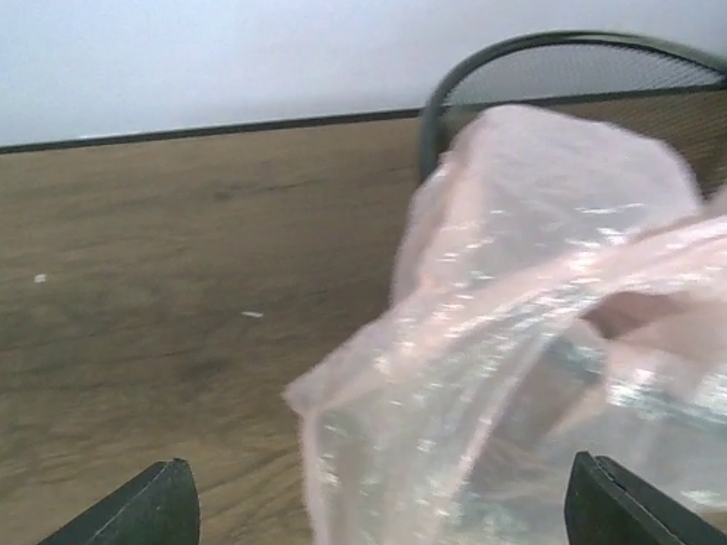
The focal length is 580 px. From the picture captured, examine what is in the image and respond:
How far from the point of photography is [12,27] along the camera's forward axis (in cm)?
51.5

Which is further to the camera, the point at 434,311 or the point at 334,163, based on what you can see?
the point at 334,163

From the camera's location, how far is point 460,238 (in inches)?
7.16

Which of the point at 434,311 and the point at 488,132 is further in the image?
the point at 488,132

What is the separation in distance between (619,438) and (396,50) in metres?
0.557

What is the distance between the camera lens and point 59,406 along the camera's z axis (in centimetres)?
42.4

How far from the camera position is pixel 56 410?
16.61 inches

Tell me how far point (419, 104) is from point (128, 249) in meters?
0.395

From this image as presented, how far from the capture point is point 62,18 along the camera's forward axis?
52.1 centimetres

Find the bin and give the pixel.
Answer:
[579, 73]

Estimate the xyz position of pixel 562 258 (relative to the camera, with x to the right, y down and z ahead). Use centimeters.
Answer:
(6.2, -0.4, 17.7)

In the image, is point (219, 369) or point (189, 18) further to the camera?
point (189, 18)

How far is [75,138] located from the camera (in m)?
0.617

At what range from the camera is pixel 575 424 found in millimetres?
184

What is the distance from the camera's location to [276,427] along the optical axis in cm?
43.4

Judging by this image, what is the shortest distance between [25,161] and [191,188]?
0.537ft

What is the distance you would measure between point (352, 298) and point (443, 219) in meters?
0.330

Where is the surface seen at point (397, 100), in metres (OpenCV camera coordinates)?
(0.042, -0.211, 0.706)
